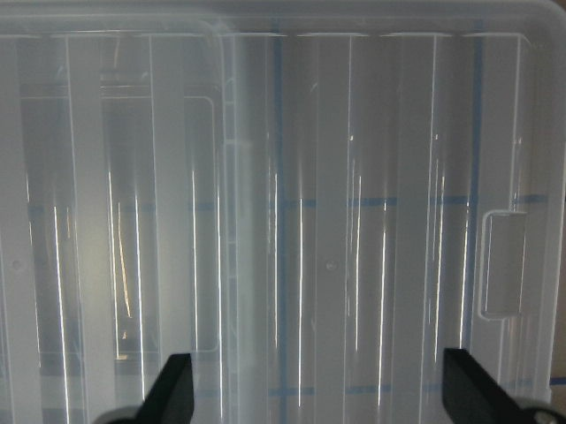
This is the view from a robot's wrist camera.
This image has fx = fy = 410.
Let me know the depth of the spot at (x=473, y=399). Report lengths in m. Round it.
0.12
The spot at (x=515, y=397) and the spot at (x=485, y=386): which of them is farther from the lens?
spot at (x=515, y=397)
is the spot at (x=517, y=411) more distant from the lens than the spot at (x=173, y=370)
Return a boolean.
False
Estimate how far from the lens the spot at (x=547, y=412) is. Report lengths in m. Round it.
0.10
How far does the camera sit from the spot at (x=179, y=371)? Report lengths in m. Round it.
0.13
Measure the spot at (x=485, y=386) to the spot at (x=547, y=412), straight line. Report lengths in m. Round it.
0.02
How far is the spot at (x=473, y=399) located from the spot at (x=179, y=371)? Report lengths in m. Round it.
0.09
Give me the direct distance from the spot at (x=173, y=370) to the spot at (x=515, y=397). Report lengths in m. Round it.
0.27
